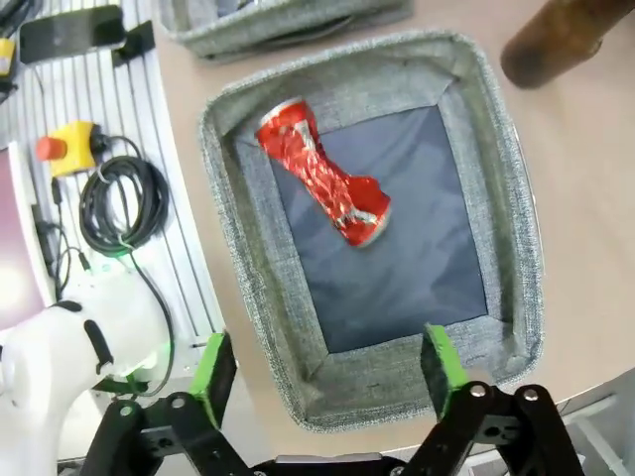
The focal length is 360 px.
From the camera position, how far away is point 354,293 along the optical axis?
1.088 feet

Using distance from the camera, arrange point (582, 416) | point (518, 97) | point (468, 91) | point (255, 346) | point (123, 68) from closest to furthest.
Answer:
point (468, 91) < point (518, 97) < point (255, 346) < point (123, 68) < point (582, 416)

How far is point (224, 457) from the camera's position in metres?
0.074

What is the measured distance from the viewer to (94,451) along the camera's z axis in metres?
0.070

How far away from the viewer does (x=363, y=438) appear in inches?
14.40

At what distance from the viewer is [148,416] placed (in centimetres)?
9.0

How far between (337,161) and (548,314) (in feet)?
0.882

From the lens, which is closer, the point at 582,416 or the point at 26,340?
the point at 26,340

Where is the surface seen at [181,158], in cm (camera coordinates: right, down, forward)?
(-13.8, -8.7, 33.8)

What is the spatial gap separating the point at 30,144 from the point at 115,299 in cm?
38.7

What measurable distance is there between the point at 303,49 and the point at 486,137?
188 millimetres

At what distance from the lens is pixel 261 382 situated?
1.208 ft

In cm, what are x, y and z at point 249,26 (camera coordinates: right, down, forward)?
(-5.4, -17.2, 24.4)

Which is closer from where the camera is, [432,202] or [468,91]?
[468,91]

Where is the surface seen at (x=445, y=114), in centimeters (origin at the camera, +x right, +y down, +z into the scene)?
(11.2, -11.5, 29.0)

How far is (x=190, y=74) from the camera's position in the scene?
1.067ft

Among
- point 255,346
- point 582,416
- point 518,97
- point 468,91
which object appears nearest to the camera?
point 468,91

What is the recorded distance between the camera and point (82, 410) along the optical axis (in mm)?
494

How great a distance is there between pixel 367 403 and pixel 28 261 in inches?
23.13

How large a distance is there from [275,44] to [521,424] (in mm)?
337

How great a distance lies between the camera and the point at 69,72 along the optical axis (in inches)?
19.17

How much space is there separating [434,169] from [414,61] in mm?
96
